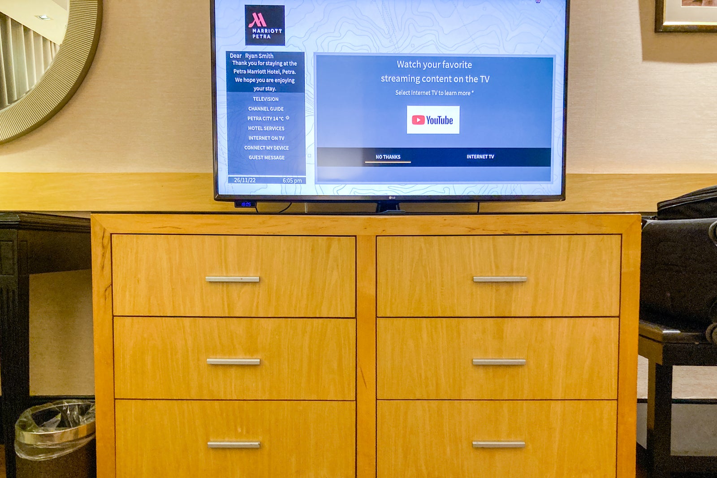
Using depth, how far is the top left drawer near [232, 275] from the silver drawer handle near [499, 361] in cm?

73.2

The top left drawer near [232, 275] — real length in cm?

63.1

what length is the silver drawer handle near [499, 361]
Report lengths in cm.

13.4

